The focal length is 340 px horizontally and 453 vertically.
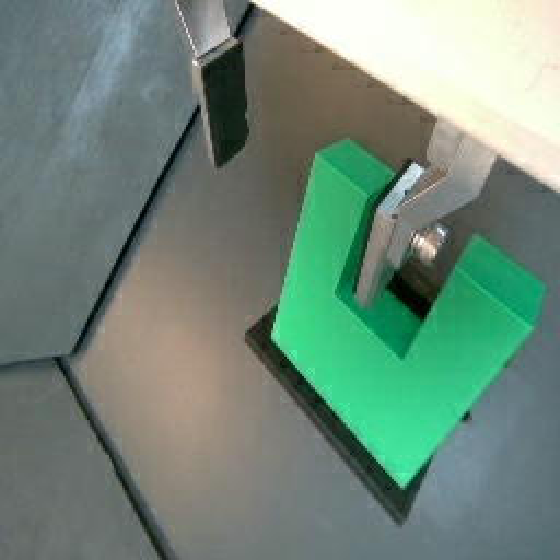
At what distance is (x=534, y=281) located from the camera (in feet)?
0.45

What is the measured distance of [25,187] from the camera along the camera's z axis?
281 mm

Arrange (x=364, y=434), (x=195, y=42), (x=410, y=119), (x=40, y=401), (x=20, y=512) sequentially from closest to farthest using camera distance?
(x=195, y=42) < (x=364, y=434) < (x=410, y=119) < (x=20, y=512) < (x=40, y=401)

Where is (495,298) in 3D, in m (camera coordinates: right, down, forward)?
(0.081, 0.005, 0.124)

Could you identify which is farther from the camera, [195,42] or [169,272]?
[169,272]

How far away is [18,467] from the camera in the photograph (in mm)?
274

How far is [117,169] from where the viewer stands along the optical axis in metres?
0.29

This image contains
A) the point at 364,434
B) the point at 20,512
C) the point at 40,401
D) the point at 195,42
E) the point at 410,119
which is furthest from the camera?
the point at 40,401

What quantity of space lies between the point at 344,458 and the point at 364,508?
0.151ft

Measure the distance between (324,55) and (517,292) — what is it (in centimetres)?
20.1

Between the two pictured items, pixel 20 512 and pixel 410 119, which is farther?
pixel 20 512

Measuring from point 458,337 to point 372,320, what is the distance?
0.04 m

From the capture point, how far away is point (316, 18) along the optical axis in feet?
0.26

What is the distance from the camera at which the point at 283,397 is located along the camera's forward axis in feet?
0.81

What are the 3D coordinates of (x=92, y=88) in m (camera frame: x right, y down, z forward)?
(-0.149, -0.118, 0.278)

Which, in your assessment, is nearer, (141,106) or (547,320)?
(547,320)

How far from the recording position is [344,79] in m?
0.26

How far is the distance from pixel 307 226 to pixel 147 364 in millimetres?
189

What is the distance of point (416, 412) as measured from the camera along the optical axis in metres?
0.16

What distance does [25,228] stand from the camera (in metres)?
0.29

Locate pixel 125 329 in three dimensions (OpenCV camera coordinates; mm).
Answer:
(-134, 34, 307)

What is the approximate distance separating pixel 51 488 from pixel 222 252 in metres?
0.20

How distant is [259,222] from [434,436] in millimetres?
167
